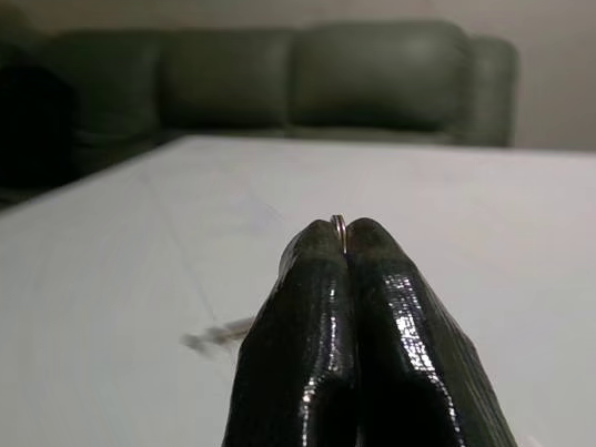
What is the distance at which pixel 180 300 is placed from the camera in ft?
1.046

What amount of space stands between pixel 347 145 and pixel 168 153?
0.345 metres

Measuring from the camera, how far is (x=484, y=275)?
35.2 cm

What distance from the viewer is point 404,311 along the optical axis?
64 mm

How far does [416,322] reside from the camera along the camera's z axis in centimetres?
6.3

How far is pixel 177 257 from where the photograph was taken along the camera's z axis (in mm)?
380

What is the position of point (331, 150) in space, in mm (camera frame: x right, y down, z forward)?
(63, -141, 861)

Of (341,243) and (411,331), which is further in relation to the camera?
(341,243)

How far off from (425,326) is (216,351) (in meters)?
0.223

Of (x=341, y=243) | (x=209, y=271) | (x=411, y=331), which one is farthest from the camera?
(x=209, y=271)

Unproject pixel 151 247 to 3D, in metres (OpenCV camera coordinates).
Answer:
(-0.130, 0.021, 0.398)

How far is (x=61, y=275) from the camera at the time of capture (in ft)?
1.150

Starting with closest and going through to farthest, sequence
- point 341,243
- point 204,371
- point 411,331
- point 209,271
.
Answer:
point 411,331 < point 341,243 < point 204,371 < point 209,271

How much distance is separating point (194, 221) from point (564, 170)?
0.717 metres

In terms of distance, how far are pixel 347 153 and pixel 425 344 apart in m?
0.802

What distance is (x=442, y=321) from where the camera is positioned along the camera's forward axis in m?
0.065

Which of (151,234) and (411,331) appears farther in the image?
(151,234)

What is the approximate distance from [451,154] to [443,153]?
15 mm

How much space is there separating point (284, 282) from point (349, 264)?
0.013 m

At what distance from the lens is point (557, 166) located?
84.7cm

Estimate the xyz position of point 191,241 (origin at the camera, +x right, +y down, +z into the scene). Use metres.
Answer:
(-0.097, 0.016, 0.411)

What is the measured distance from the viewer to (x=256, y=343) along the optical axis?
64 mm
